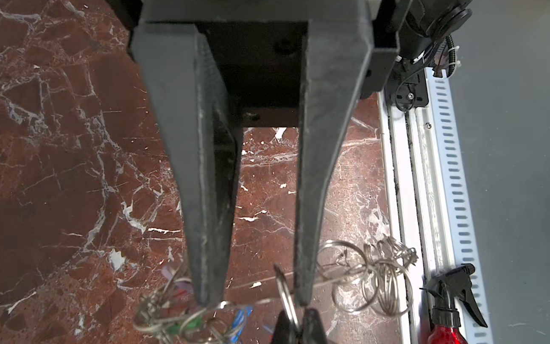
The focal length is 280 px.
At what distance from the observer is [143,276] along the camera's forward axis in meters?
0.340

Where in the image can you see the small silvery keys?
(199,325)

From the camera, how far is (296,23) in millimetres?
86

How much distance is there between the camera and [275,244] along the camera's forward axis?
0.362 metres

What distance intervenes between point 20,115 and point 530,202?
2.334ft

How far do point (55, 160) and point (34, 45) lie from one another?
15.3 centimetres

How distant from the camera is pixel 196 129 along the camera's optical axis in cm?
8.7

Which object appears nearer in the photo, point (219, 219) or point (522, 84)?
point (219, 219)

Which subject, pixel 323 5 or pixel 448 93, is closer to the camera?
pixel 323 5

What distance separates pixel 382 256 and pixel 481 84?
33.9cm

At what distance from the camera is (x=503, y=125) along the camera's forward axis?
0.442 metres

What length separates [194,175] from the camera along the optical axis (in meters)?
0.087

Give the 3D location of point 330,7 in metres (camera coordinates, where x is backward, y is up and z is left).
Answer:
(-0.086, 0.048, -0.018)

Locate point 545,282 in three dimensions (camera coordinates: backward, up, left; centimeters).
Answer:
(-38.1, -14.9, -38.9)

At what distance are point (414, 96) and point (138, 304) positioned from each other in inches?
17.66

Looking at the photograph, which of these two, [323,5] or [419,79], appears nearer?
[323,5]

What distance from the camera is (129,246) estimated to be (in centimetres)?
34.6

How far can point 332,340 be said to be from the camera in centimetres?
34.1
